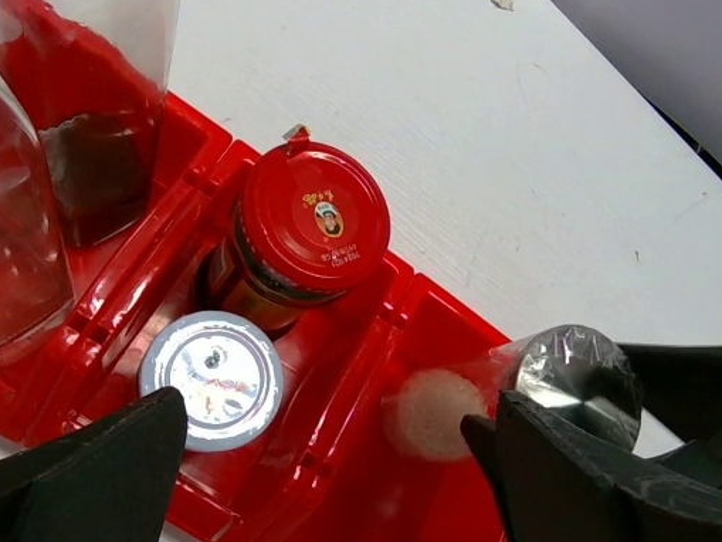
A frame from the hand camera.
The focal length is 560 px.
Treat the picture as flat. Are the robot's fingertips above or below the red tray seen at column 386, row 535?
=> above
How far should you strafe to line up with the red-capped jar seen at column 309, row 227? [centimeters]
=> left by 1.5 cm
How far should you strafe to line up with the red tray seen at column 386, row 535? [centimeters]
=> right by 2.3 cm
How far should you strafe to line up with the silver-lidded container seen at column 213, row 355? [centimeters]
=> left by 5.7 cm
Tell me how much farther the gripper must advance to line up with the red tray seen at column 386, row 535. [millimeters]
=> 46 mm
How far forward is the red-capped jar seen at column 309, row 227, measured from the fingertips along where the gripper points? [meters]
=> 0.096 m
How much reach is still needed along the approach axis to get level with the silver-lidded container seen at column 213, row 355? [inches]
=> 2.5 in
